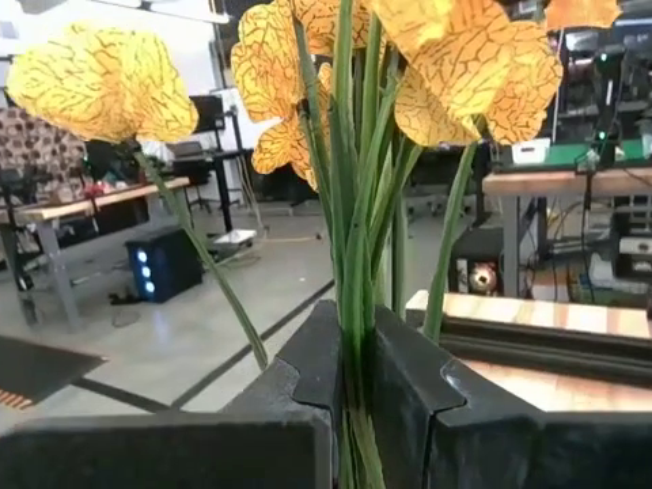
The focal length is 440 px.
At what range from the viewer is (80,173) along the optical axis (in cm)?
363.3

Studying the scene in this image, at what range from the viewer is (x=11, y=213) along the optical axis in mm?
3116

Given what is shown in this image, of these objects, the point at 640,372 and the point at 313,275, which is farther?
the point at 313,275

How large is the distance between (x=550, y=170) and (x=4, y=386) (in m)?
3.018

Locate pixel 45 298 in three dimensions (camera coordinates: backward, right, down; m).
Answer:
(-3.382, -2.221, 0.424)

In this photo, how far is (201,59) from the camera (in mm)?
4962

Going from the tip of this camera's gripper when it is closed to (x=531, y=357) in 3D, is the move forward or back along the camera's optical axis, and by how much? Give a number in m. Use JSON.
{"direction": "forward", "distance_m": 0.391}

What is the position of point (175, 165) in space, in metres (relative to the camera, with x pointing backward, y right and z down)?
(-4.108, -1.419, -0.749)

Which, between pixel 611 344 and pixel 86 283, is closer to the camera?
pixel 611 344

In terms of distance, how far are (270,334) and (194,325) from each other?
2.141 ft

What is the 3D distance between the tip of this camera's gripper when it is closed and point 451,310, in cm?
58.1

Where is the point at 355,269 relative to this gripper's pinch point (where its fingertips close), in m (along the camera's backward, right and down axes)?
(0.011, 0.000, -0.014)

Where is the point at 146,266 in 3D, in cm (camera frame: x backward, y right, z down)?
(-340.1, -141.4, 17.6)

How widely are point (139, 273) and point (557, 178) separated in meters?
2.992

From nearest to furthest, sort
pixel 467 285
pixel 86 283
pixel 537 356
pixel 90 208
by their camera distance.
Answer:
pixel 537 356 → pixel 467 285 → pixel 90 208 → pixel 86 283

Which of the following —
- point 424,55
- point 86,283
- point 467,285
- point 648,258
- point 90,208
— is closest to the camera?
point 424,55

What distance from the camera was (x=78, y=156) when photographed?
3699 mm

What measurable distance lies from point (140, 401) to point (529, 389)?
212.5 centimetres

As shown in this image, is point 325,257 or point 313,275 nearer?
point 313,275

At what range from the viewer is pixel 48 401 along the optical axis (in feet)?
7.369

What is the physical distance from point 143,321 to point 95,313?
22.51 inches

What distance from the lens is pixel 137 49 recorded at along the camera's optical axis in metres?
0.099

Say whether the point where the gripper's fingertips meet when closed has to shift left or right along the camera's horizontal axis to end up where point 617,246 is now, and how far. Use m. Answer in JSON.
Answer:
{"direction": "right", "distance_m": 0.215}

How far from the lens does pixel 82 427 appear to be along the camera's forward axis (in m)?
0.034

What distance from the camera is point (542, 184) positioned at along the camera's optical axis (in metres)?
1.616

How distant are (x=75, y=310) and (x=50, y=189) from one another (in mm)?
955

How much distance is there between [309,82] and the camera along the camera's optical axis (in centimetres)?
9.8
